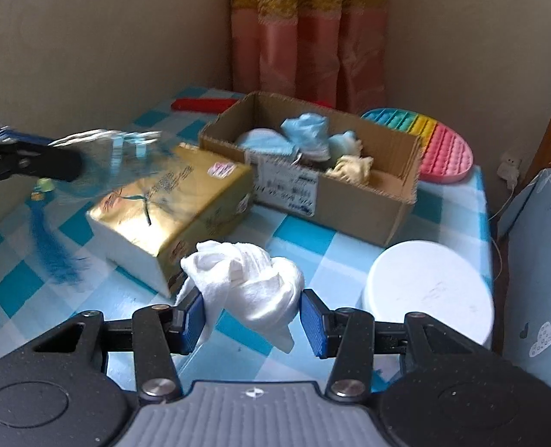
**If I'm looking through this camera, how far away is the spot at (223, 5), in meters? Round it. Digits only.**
0.57

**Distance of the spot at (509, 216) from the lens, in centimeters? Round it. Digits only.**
87

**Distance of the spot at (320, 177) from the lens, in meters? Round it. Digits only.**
0.29

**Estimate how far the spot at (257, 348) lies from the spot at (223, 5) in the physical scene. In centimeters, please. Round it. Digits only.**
67

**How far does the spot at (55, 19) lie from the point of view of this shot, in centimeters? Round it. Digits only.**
28

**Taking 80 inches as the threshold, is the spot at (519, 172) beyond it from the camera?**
No.

